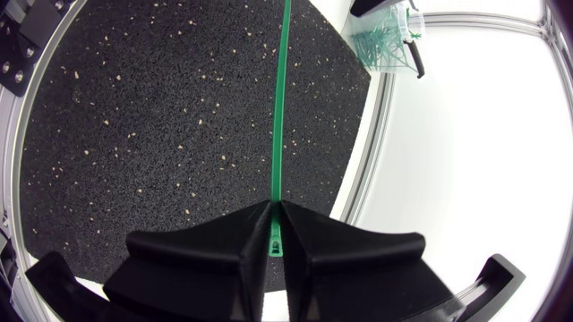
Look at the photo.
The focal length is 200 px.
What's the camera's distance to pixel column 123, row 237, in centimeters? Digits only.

19

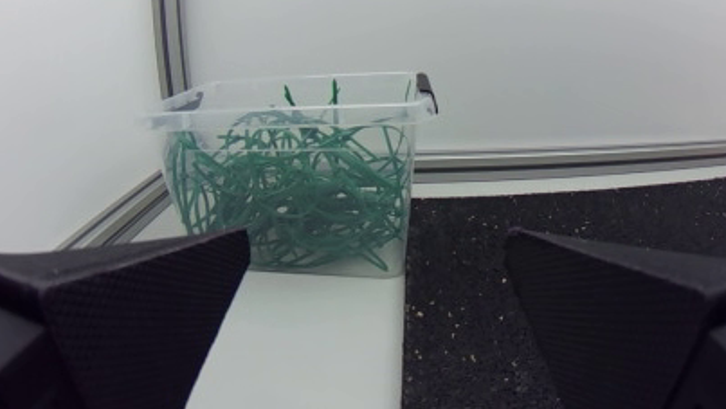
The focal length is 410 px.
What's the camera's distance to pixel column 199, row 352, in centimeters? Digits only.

9

